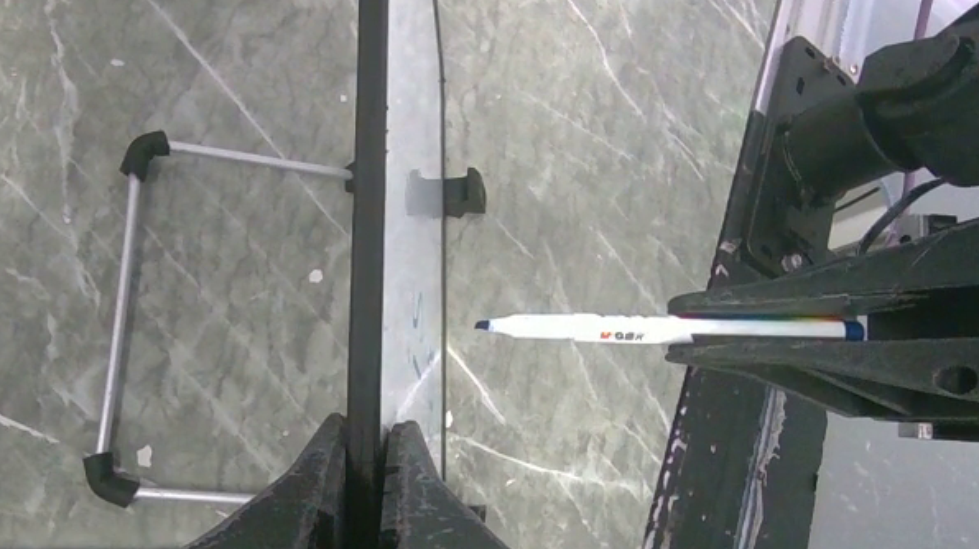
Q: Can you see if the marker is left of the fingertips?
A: No
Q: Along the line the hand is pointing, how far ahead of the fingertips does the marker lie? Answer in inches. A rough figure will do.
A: 3 inches
